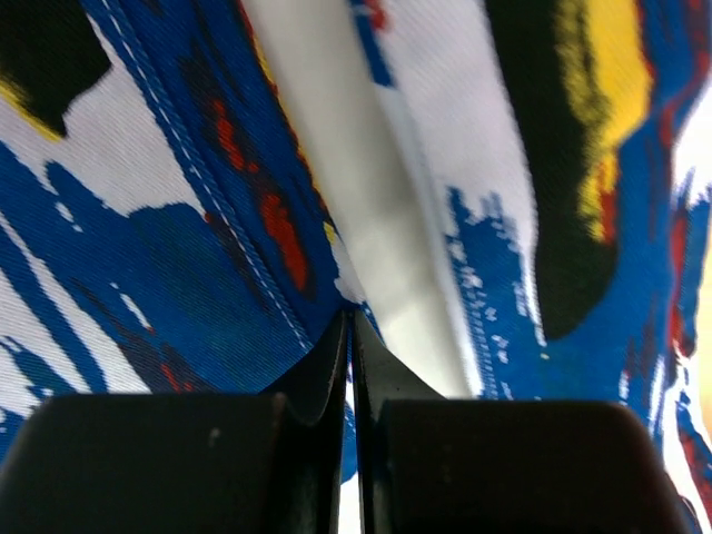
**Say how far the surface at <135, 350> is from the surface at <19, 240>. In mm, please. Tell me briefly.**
The distance is about 42 millimeters.

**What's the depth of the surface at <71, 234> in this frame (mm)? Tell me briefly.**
The camera is 107 millimeters from the surface at <71, 234>.

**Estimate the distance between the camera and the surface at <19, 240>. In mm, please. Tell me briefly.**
104 millimeters, roughly.

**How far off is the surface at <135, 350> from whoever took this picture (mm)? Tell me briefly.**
Its depth is about 128 millimeters.

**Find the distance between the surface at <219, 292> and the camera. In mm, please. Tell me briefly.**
About 126 millimeters from the camera.

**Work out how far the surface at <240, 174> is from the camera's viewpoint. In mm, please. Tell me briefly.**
112 millimeters or so.

